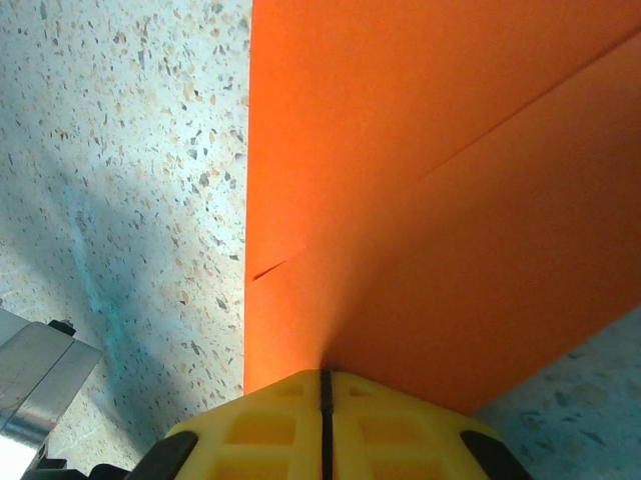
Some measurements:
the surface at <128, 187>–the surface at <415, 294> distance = 97 millimetres.
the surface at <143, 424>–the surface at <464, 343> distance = 163 millimetres.
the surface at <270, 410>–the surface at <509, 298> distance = 45 millimetres.
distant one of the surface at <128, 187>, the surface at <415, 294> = The surface at <128, 187>.
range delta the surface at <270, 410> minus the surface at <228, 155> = -22 millimetres.
